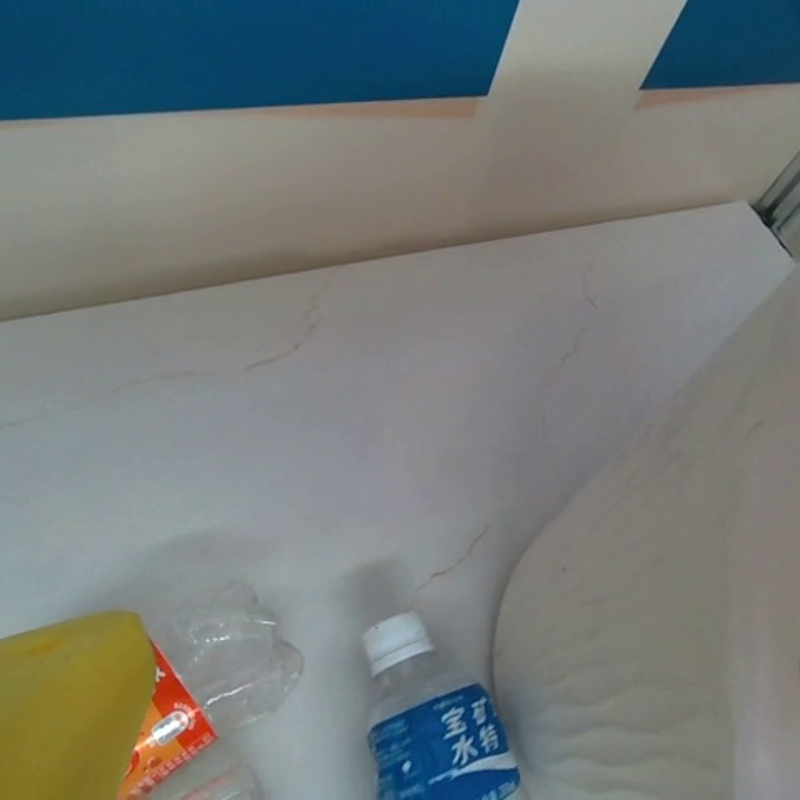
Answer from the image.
<question>If the crushed orange-label bottle at x=207, y=675 is handed over to where the blue-label bottle at x=434, y=734 sits, which way does it travel in the image, right or left?</question>
<answer>Right.</answer>
<question>Which piece, right or left, would the blue-label bottle at x=434, y=734 land in if the picture were sliced top to bottom at a point between the crushed orange-label bottle at x=207, y=675 and the blue-label bottle at x=434, y=734?</question>
<answer>Right.</answer>
